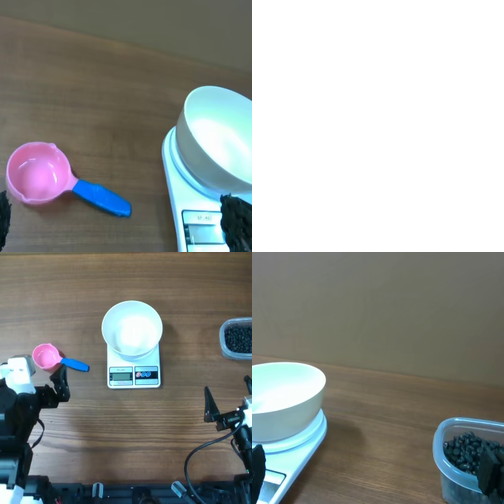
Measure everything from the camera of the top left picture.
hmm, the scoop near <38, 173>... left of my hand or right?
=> left
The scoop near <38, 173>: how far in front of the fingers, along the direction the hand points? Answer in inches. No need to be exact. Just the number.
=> 6
